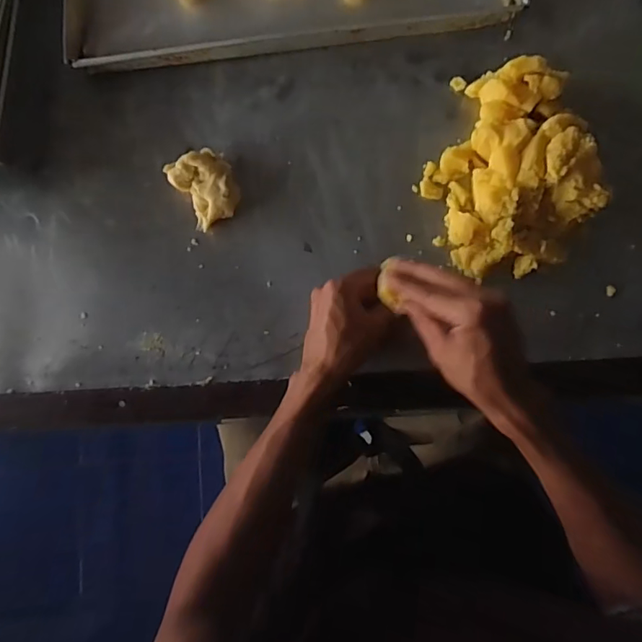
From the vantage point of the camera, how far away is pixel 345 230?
1.748 ft

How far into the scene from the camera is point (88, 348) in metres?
0.53

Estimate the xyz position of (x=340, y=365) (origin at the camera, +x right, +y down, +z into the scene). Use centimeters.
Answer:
(1.7, 3.9, 44.4)

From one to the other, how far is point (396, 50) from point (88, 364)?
480 millimetres

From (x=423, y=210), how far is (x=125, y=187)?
12.88 inches

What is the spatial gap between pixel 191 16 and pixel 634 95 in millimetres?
498

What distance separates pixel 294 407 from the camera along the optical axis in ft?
1.44

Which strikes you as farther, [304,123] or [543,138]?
[304,123]

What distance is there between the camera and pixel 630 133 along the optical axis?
537mm

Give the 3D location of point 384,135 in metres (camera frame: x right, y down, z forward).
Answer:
(0.070, -0.204, 0.549)

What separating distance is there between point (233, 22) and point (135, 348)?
0.39m

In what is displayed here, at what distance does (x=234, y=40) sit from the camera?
57.5cm

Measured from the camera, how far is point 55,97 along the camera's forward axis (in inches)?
21.95

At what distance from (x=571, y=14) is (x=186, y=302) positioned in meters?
0.53

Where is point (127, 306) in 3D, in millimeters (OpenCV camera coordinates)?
(-207, -16, 539)

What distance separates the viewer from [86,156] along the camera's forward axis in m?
0.56

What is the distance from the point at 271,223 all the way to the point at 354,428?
24.8 cm

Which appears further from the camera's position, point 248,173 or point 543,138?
point 248,173

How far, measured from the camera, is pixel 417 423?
56.4cm

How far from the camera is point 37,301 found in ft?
1.80
